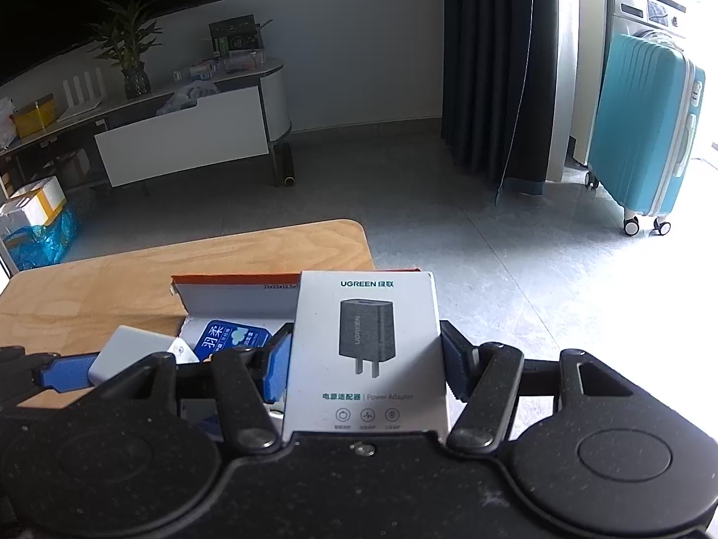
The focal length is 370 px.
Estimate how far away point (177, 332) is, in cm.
32.0
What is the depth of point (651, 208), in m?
0.95
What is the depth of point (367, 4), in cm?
127.7
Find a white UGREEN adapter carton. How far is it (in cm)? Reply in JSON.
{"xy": [367, 351], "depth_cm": 11.8}
